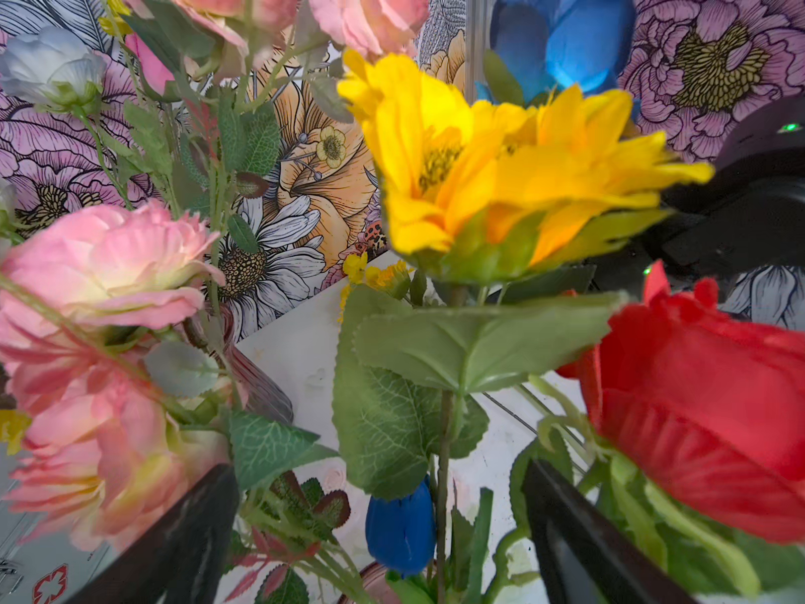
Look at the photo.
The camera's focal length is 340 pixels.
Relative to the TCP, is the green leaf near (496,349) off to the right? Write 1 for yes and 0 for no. 1
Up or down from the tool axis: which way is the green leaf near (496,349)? up
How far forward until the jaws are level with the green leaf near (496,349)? 0.6 cm
